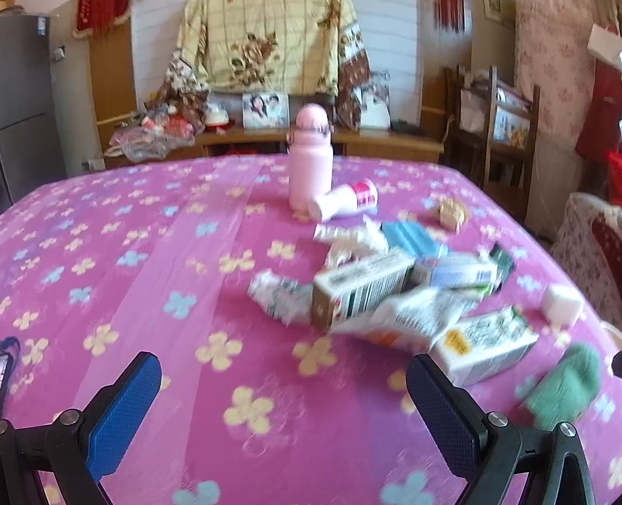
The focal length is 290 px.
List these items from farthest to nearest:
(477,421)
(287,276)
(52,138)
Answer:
(52,138), (287,276), (477,421)

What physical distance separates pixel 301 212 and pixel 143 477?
16.35 inches

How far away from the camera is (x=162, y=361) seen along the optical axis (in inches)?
8.56

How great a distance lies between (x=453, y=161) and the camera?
5.424 feet

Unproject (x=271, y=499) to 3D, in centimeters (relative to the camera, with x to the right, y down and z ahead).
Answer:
(-2.1, 15.2, 13.3)

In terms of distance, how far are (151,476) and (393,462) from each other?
167 mm

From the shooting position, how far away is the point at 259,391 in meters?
0.204

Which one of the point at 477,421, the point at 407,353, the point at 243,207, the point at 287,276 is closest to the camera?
the point at 477,421

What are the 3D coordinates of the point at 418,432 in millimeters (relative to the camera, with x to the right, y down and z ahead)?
(82, 129, 175)

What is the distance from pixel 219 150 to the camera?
146.6cm

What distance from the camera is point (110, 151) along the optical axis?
3.996 feet

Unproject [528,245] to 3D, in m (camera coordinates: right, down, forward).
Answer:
(0.406, -0.023, 0.437)

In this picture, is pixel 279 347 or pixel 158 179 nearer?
pixel 279 347

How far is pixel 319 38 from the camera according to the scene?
1261 mm

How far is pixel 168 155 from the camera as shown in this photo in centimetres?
131.1

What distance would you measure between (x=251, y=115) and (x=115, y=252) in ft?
4.364

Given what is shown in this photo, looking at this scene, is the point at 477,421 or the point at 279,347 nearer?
the point at 477,421

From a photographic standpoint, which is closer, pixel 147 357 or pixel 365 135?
pixel 147 357

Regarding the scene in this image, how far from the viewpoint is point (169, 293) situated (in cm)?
29.2

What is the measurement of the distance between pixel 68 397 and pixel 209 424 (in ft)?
0.455

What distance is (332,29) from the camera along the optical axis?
1.199 metres

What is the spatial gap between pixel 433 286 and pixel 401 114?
5.573ft

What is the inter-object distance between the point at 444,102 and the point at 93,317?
78.47 inches
